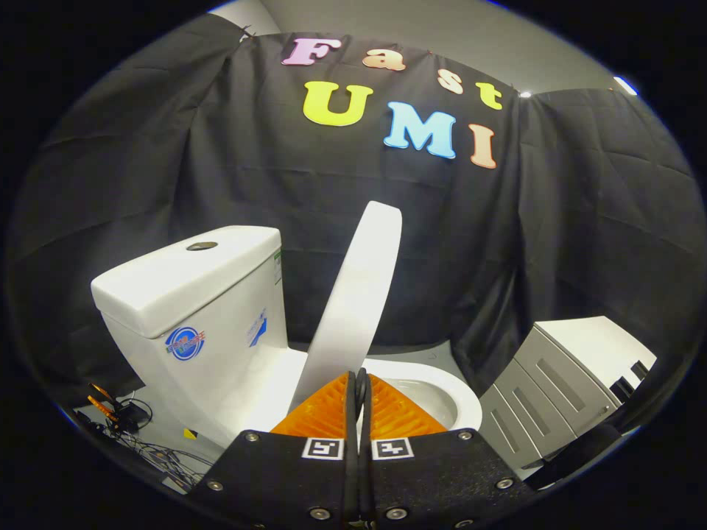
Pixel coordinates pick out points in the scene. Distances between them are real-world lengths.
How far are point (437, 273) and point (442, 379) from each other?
74.0 centimetres

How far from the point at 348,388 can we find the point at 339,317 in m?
0.046

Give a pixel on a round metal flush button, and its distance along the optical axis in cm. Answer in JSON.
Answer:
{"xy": [202, 246], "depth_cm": 28.6}

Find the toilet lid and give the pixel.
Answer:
(356,302)

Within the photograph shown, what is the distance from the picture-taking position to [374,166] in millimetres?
969

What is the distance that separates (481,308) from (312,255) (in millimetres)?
969

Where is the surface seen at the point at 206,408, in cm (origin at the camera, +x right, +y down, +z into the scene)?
(-17.8, 19.1, 19.6)

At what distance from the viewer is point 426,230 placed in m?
1.077

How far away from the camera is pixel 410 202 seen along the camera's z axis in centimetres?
103.0

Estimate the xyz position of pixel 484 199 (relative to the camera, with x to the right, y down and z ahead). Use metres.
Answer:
(0.673, -0.402, 1.083)

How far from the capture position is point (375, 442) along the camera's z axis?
0.203 ft

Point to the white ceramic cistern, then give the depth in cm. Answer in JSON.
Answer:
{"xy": [202, 294], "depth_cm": 20.8}

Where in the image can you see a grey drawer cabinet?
[563, 390]

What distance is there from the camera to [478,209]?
109.3 cm

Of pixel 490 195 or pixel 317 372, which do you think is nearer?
pixel 317 372

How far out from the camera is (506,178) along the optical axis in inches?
41.63

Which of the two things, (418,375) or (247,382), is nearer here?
(247,382)

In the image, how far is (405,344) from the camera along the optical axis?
1322 mm

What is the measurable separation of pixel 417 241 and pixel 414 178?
1.109 feet

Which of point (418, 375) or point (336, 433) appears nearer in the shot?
point (336, 433)

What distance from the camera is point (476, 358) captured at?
116.1cm
